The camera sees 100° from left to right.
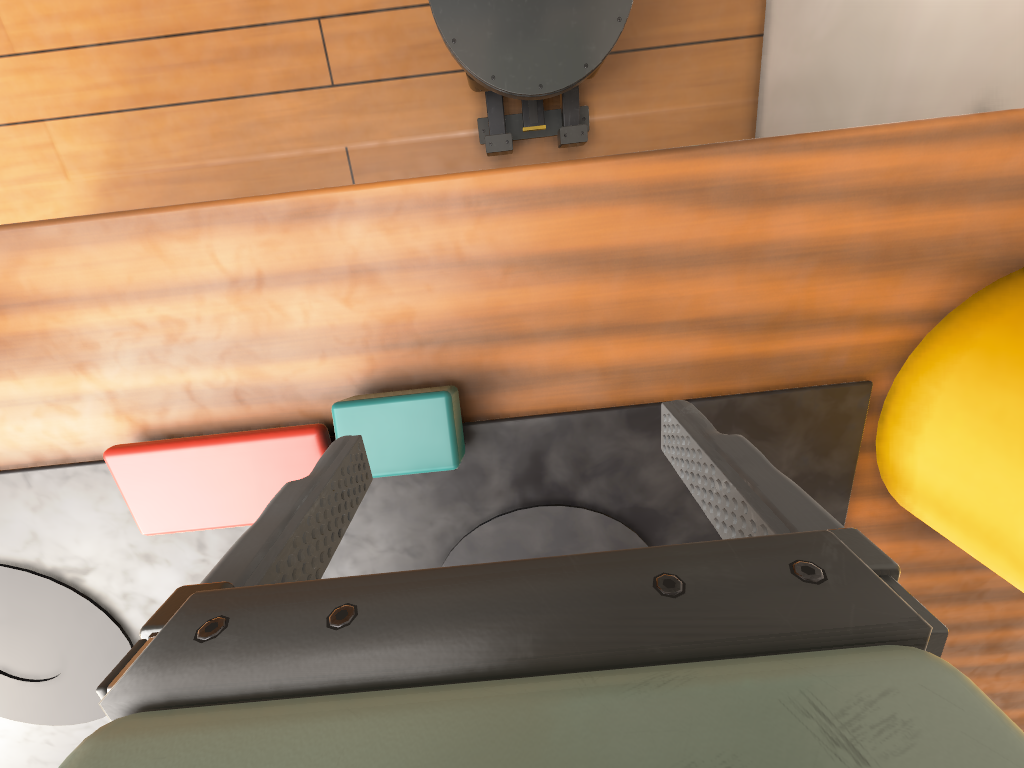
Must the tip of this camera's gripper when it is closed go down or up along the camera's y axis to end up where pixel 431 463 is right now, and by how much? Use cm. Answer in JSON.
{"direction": "down", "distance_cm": 4.6}

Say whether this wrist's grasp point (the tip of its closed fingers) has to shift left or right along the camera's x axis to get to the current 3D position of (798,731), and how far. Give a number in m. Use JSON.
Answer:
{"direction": "right", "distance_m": 0.030}

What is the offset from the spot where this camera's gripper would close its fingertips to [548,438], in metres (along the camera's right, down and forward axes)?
(0.036, 0.032, 0.261)

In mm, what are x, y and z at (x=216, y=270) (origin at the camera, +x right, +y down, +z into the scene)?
(-255, -98, 371)

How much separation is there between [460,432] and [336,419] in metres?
0.11

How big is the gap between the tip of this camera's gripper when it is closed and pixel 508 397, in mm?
256

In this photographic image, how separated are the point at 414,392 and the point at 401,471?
6.9cm

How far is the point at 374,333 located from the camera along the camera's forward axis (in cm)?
39.3

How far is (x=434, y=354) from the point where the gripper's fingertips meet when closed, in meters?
0.26

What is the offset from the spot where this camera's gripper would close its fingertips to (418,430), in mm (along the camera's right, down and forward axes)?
(-80, 18, 202)

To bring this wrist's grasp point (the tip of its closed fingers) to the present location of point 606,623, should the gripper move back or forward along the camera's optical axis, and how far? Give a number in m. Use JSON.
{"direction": "back", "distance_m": 0.102}

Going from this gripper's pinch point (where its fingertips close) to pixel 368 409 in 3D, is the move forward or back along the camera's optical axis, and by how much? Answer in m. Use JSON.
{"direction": "forward", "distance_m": 0.201}

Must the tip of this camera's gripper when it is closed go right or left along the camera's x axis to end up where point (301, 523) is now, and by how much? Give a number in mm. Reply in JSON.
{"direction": "left", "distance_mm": 56}

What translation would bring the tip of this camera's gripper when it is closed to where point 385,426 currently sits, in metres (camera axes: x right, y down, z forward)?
(-0.108, 0.014, 0.202)

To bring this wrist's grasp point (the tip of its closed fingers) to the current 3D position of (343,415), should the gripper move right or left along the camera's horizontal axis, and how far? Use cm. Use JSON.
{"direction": "left", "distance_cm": 14.3}

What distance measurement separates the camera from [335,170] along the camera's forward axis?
1160 mm

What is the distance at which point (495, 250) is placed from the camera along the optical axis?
0.37 meters

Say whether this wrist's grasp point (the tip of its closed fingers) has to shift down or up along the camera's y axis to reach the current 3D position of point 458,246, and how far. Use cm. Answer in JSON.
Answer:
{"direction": "up", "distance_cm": 14.0}

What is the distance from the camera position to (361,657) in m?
0.06

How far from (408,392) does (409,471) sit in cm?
6.9
